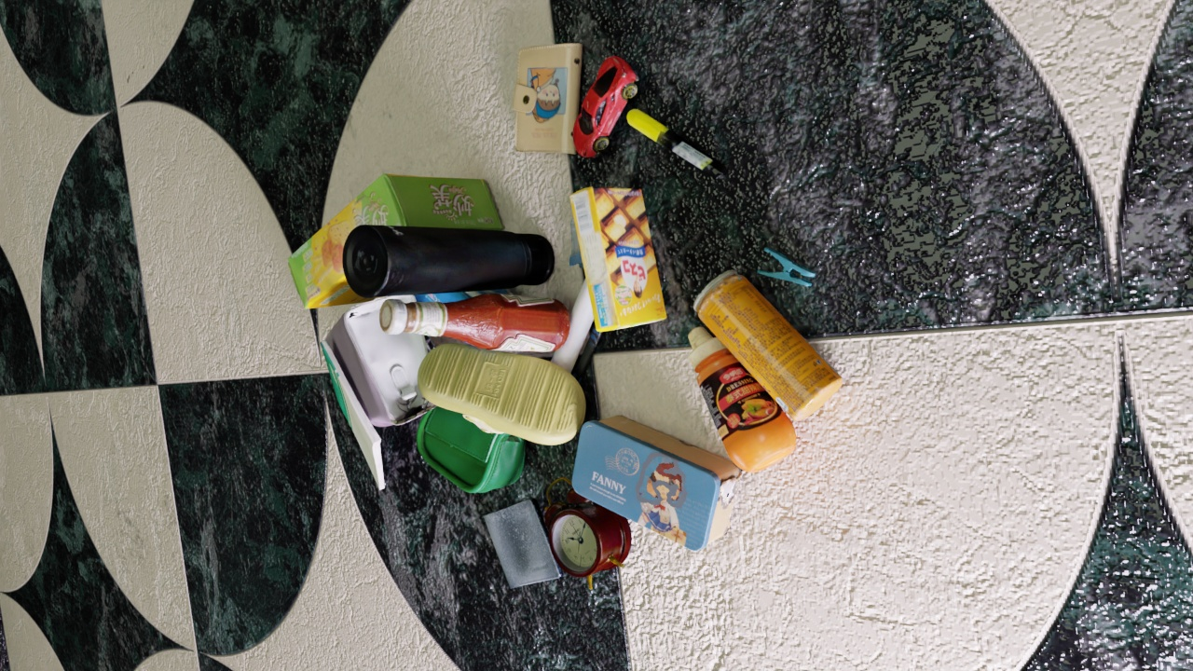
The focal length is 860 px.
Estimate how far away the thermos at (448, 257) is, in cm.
89.1
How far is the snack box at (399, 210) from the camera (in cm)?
100.5
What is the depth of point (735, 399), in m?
0.784
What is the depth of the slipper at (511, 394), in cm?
94.6
